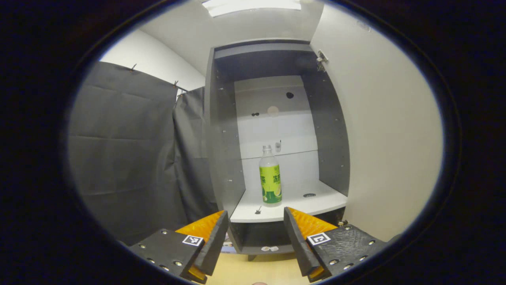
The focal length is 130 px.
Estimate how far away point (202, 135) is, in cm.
103.4
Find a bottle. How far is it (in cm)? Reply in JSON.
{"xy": [269, 164], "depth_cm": 38.6}
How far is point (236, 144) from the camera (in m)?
0.554
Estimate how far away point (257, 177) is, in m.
0.615
